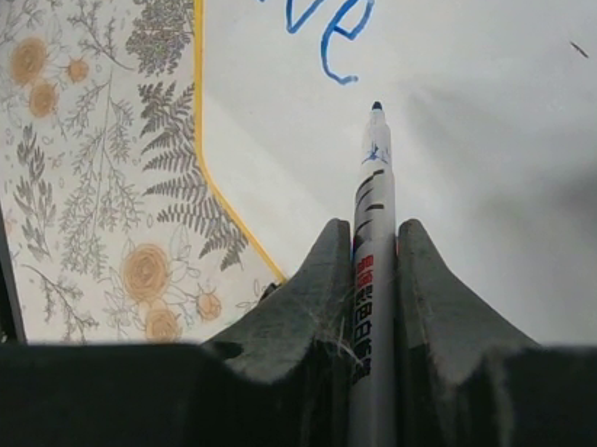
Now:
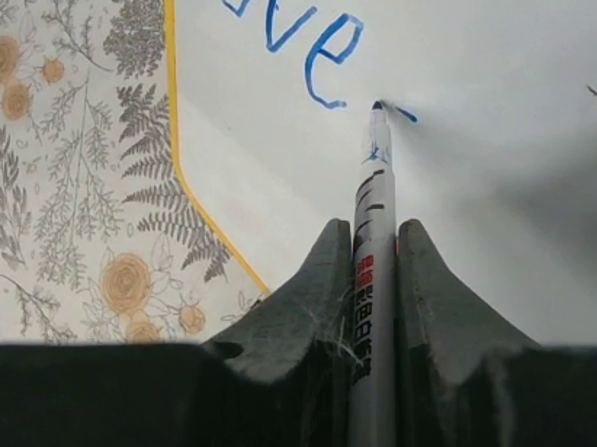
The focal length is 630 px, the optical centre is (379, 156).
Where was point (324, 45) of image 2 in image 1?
[339, 23]
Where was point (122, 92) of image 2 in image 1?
[143, 89]
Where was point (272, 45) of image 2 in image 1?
[291, 27]
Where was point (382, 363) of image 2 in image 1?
on the gripper
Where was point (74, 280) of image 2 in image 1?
[96, 270]
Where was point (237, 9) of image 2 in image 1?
out of view
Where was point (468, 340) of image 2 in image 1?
on the gripper
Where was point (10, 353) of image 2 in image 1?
on the gripper
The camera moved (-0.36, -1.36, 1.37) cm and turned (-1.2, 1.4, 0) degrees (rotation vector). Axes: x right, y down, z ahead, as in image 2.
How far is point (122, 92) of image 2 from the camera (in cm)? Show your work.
In image 1: (143, 89)
Lens distortion: small
Without the rotation = (143, 89) rotated by (1.2, -1.4, 0) degrees = (125, 75)
Disparity in y = 75 − 92 = -17 px
Pixels from centre = 75 − 156 = -81 px
Depth = (focal length × move down − pixels from centre × move ahead) / disparity = (630 × (-1.36) − (-81) × 1.37) / (-17) = (-856.8 − (-110.97)) / (-17) = -745.83 / (-17) = 43.9 cm
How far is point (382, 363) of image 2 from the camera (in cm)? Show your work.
In image 1: it moves with the camera, so can't triangulate
Depth ≈ 9.4 cm
